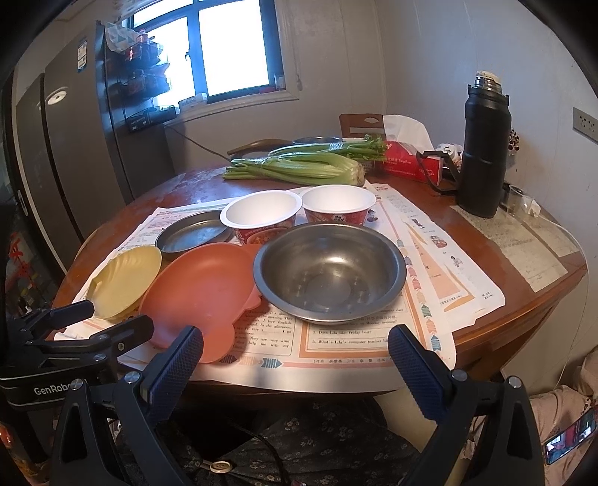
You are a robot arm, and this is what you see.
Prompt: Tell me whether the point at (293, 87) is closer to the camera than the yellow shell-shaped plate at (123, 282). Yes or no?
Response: No.

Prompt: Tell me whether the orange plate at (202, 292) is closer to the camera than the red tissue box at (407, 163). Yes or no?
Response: Yes.

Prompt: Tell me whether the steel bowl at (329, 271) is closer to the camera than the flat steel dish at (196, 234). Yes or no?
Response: Yes.

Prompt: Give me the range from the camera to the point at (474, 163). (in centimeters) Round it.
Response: 31 cm.

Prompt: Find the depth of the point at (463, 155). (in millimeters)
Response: 335 mm.

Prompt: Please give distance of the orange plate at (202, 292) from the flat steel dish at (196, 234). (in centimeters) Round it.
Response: 16 cm.

